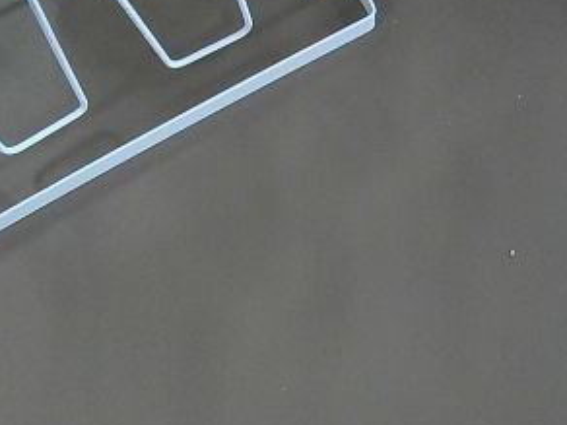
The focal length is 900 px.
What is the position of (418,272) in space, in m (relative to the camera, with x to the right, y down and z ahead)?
(0.063, 0.028, 0.419)

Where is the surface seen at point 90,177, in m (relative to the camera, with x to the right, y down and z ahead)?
(-0.091, -0.016, 0.438)

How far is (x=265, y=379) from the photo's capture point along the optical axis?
1.351 ft

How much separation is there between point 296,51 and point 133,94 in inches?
3.20

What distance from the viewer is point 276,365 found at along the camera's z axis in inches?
16.25

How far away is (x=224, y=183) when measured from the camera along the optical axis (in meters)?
0.435

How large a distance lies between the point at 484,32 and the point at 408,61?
0.132 feet

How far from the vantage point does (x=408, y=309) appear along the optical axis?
41.5 cm

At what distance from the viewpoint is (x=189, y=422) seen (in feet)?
1.343

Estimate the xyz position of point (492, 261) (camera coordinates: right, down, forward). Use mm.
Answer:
(98, 23, 417)

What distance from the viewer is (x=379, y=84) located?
442 millimetres

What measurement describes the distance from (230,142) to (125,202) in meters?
0.057

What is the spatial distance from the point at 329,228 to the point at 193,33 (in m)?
0.117

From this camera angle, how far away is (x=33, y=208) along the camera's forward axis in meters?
0.436

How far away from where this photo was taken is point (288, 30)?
1.478 feet

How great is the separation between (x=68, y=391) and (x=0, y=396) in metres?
0.031

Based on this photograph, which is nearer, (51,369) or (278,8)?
(51,369)

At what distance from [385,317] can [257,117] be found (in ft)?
0.376

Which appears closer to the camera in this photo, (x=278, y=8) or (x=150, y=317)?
(x=150, y=317)

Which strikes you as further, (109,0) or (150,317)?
(109,0)

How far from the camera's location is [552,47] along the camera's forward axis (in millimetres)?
440
